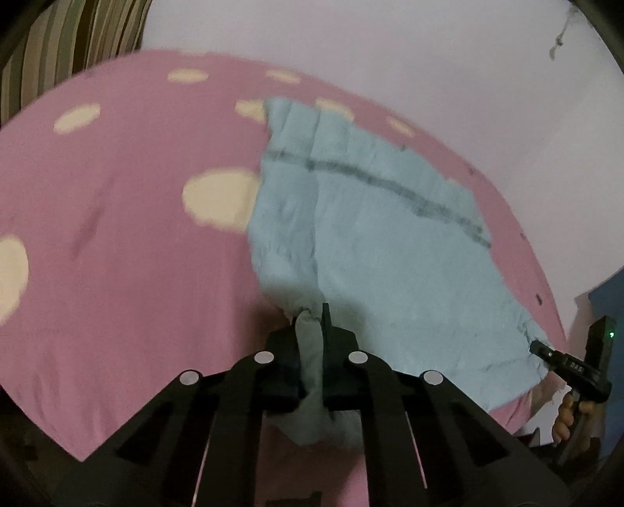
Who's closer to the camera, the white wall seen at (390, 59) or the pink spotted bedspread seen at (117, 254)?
pink spotted bedspread

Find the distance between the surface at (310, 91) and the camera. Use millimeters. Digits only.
551

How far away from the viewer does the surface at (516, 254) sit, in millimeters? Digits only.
581

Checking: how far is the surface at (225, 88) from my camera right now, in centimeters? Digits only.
41.2

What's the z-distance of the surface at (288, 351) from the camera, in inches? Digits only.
3.4

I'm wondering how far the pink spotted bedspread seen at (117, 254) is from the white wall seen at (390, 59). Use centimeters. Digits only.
89.9

